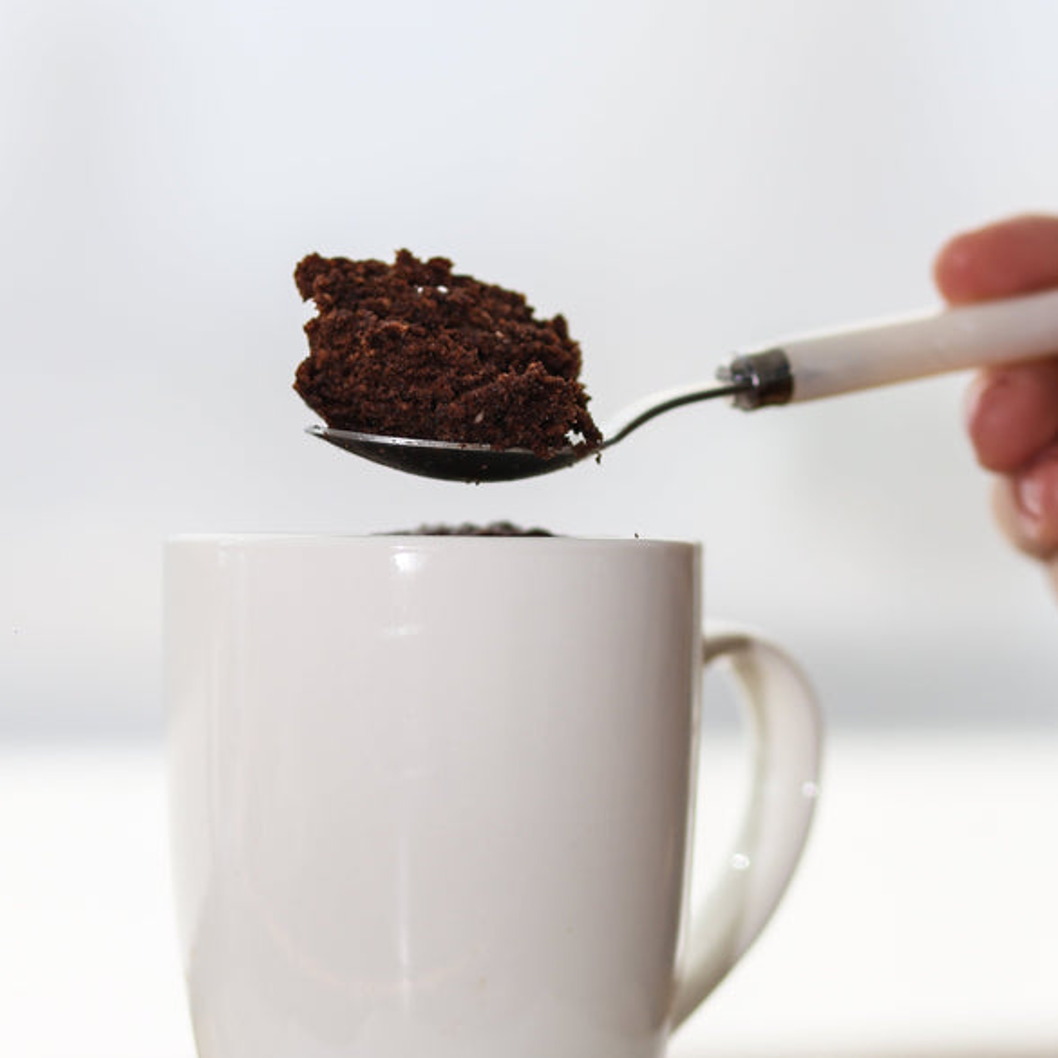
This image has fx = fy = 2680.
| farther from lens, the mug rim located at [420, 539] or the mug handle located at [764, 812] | The mug handle |
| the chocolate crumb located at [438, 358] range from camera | 43.1 cm |
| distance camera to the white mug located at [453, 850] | 41.0 cm |
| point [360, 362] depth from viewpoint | 43.2 cm |
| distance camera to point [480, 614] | 40.5 cm |
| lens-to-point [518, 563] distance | 40.5 cm |
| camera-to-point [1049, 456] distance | 59.5 cm |
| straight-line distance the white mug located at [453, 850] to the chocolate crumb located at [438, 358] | 8.1 cm |
